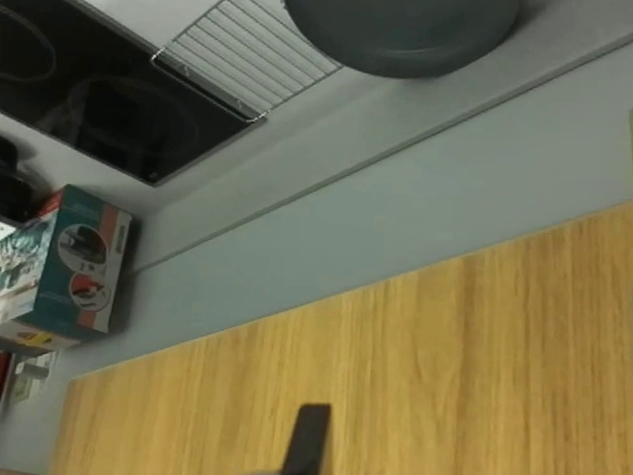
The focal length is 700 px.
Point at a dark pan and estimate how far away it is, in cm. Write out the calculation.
Pixel: (406, 28)
Opposite edges: (305, 37), (508, 37)
Size in the image = 508 - 305 = 203 px
True size: about 22.7 cm
Depth = focal length * true size / size in the image = 700 * 22.7 / 203 = 78.3 cm
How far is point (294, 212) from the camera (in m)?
0.970
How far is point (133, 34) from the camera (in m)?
0.872
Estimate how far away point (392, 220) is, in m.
0.833
